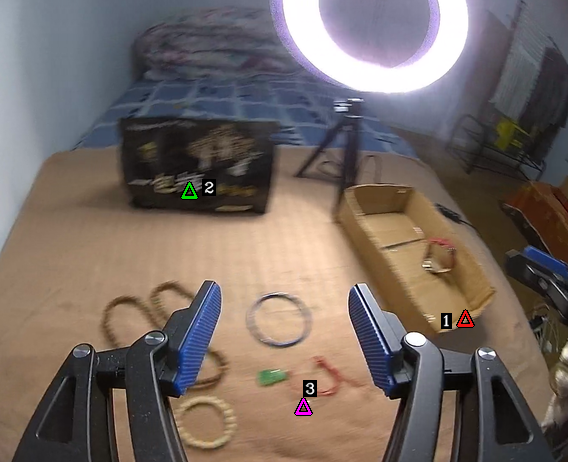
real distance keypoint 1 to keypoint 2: 0.431 m.
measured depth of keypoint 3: 0.229 m.
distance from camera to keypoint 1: 0.271 m.
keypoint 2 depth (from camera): 0.368 m.
